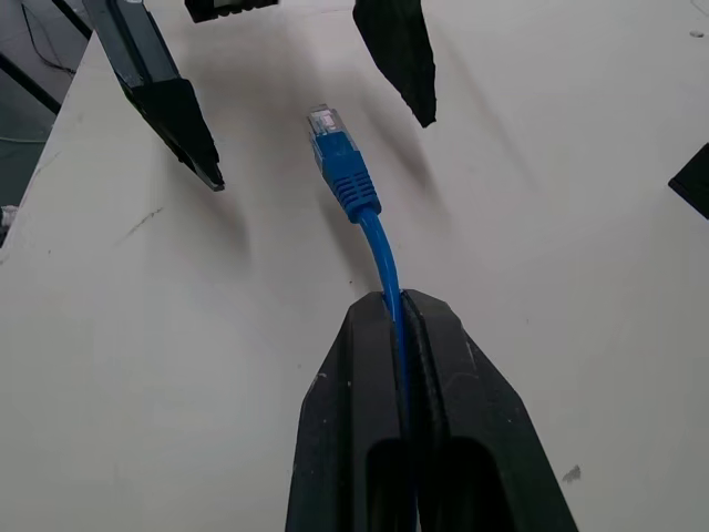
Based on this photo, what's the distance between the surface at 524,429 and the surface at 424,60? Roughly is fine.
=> 13 centimeters.
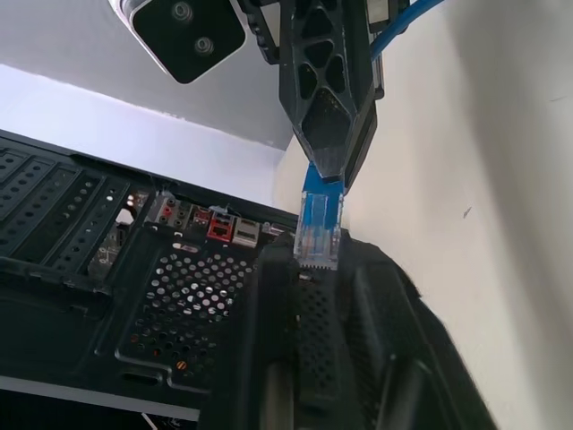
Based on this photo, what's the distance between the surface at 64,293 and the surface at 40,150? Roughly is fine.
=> 15 centimeters.
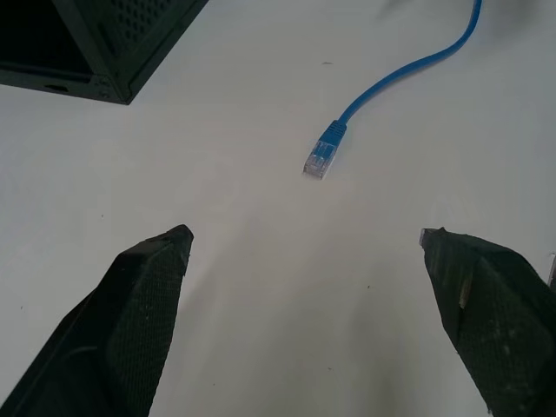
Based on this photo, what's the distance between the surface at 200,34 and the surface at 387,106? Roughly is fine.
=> 17 centimeters.
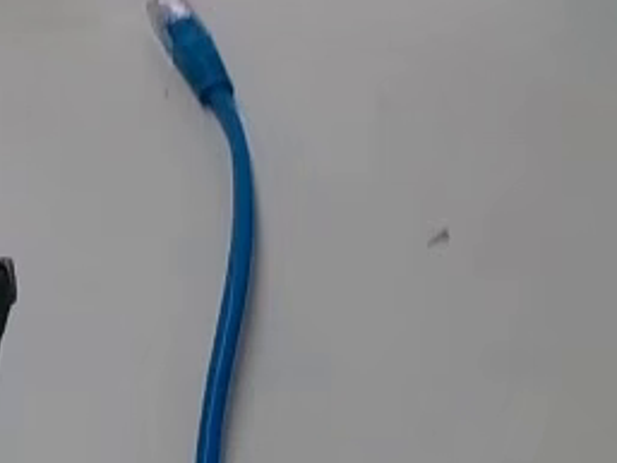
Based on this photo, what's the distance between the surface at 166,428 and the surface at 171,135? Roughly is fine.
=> 8 centimeters.
